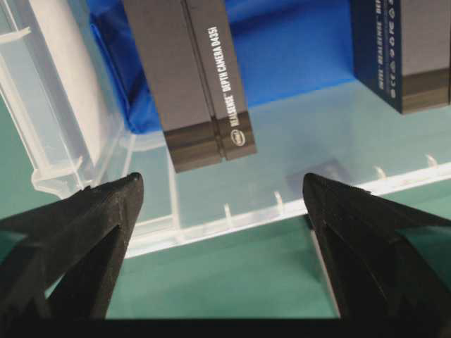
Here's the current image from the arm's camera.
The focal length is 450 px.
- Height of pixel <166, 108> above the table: 114 mm
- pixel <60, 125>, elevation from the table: 153 mm
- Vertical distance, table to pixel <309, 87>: 25 mm
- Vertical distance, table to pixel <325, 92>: 33 mm
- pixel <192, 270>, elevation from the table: 0 mm
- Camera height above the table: 373 mm
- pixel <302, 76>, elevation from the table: 25 mm
